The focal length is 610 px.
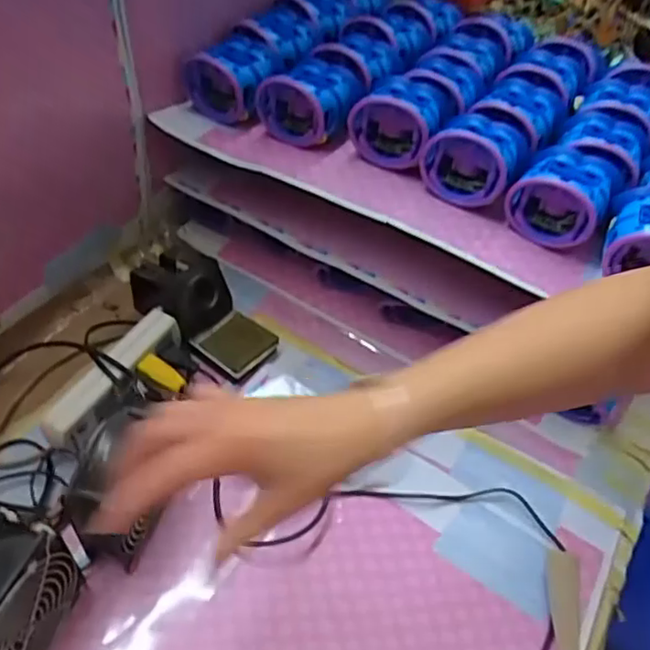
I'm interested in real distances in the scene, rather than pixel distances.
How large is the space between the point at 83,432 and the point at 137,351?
99mm

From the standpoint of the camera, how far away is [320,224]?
2.146 feet

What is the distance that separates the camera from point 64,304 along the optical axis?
26.38 inches

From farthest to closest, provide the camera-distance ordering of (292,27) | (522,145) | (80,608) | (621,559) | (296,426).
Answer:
(292,27) > (522,145) > (621,559) > (80,608) > (296,426)

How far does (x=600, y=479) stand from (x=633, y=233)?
0.24 meters

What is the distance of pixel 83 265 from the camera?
0.68 m

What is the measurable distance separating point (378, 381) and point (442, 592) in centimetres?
28.3

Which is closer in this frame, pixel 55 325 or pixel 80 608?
pixel 80 608

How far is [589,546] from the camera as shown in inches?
22.38

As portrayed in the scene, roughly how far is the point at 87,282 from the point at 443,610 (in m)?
0.51

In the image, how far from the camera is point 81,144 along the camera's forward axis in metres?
0.62

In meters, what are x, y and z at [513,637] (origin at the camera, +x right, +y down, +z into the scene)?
(0.156, 0.259, 0.492)

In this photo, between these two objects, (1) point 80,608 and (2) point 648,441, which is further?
(2) point 648,441

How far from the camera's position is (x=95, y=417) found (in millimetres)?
550

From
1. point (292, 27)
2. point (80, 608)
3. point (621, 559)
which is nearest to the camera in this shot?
point (80, 608)

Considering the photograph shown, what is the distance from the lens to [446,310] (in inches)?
25.60

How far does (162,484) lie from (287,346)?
392mm

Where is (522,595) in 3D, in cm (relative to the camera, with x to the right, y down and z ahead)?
(17.1, 23.5, 52.1)

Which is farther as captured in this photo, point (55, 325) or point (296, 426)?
point (55, 325)

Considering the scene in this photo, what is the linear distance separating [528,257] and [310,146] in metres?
0.25

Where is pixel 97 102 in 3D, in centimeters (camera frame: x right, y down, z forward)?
(-22.1, -21.1, 61.2)

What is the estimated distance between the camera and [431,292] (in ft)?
2.11

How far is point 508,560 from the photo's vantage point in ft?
1.79
